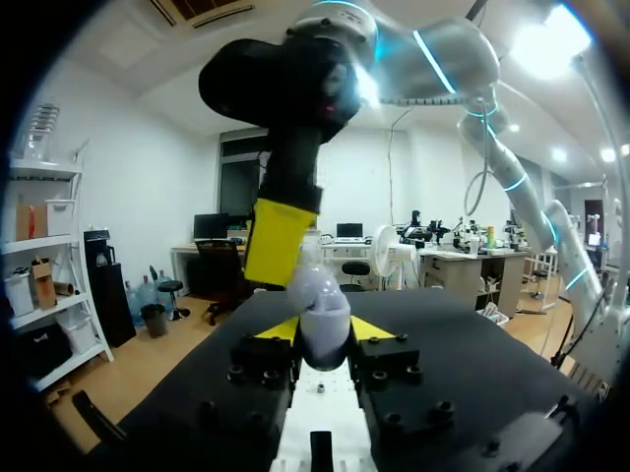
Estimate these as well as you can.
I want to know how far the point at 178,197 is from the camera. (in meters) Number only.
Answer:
2.3
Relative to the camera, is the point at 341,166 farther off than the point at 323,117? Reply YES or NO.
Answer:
YES
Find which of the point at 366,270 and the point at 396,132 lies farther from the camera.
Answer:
point at 396,132
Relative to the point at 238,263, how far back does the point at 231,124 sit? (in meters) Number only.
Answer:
0.7
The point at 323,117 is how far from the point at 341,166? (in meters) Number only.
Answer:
2.9
